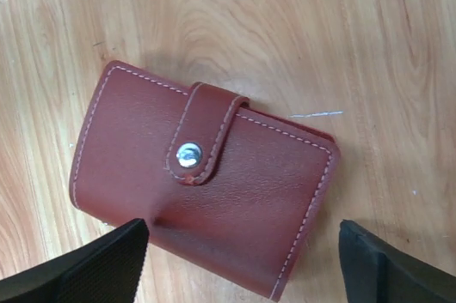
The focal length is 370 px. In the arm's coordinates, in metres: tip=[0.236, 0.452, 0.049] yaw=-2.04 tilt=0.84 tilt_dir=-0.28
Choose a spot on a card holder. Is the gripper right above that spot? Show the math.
Card holder: pixel (201, 178)
Going straight down, the gripper lands at: (242, 229)
Offset right in the picture ≈ -0.014 m
Offset up in the picture ≈ 0.021 m
Picture right, in the arm's axes = (cos(yaw), sin(yaw)) = (cos(-2.04), sin(-2.04)) = (-0.452, -0.892)
Picture up, in the arm's axes = (-sin(yaw), cos(yaw)) = (0.892, -0.452)
Move = offset right × picture right + offset up × picture up = -0.014 × (-0.452, -0.892) + 0.021 × (0.892, -0.452) = (0.025, 0.003) m
New position = tip + move = (0.236, 0.452) + (0.025, 0.003) = (0.261, 0.455) m
Length of the move = √(0.025² + 0.003²) = 0.025 m
Lined up (within 0.02 m)? 0.025 ≥ 0.02, so no
